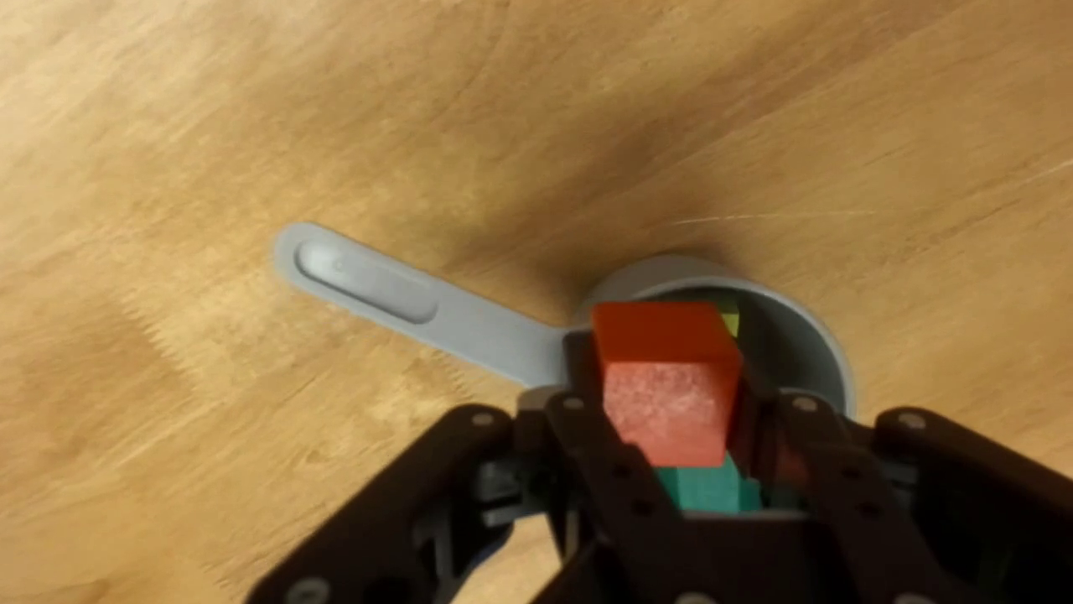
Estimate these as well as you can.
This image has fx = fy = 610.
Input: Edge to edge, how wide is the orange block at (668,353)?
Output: approx. 3.1 centimeters
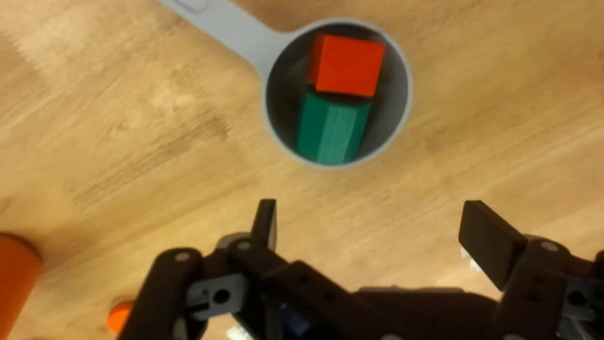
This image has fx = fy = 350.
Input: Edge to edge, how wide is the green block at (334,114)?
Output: approx. 3.8 centimeters
